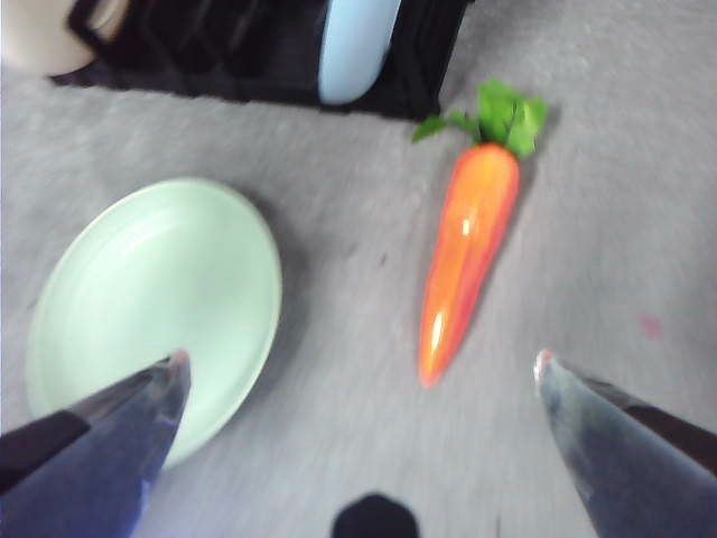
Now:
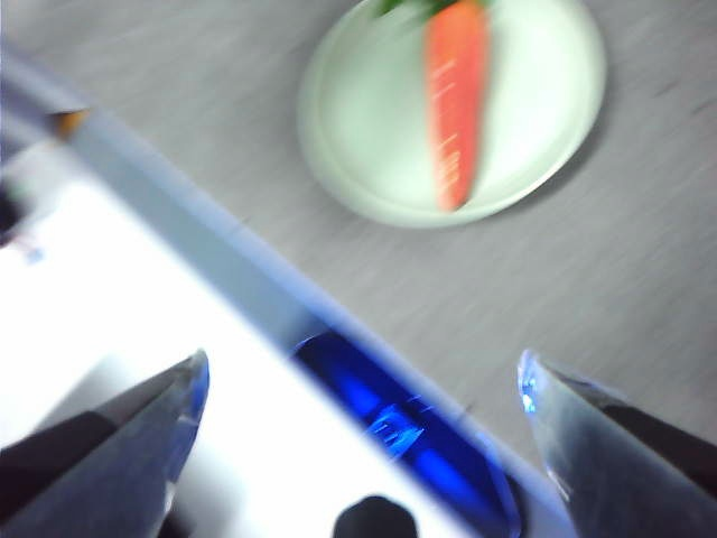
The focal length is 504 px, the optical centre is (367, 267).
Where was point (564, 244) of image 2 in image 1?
[302, 436]
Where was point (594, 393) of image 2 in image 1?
on the gripper
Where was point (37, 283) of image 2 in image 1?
out of view
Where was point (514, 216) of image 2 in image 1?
[253, 420]
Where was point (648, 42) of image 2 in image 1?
[324, 214]
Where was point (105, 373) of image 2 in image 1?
out of view
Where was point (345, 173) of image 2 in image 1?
hidden
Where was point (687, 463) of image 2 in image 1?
on the gripper
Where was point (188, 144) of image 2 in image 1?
out of view
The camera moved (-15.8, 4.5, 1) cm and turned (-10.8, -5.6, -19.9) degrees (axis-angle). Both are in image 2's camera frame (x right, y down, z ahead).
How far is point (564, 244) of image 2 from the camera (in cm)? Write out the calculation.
Same point in image 1: (302, 436)
Lens distortion: small
Corrected for the turn = (302, 436) rotated by (10.8, 5.6, 19.9) degrees = (317, 314)
Disparity in x = 317 − 564 = -247 px
Pixels from centre = 317 − 367 = -50 px
Depth = (focal length × move right − pixels from centre × move ahead) ÷ disparity = (504 × (-15.8) − (-50) × 1) ÷ (-247) = (-7963.2 − (-50)) ÷ (-247) = -7913.2 ÷ (-247) = 32.0 cm
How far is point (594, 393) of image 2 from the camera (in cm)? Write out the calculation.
Same point in image 1: it moves with the camera, so can't triangulate
Estimated depth ≈ 10.7 cm
